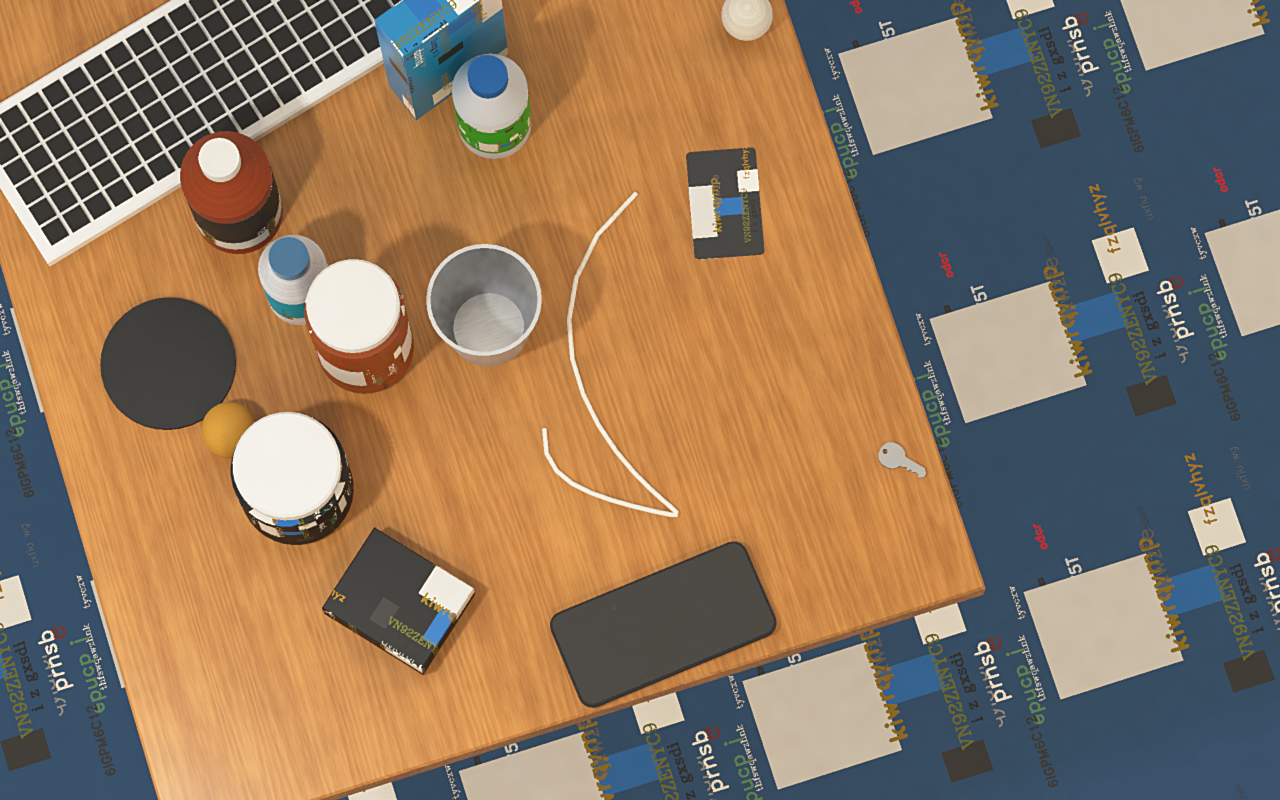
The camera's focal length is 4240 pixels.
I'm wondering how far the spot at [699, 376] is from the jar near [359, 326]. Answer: ~0.29 metres
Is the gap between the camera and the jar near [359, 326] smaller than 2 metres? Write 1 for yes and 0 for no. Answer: 0
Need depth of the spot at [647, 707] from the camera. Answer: ~4.10 metres
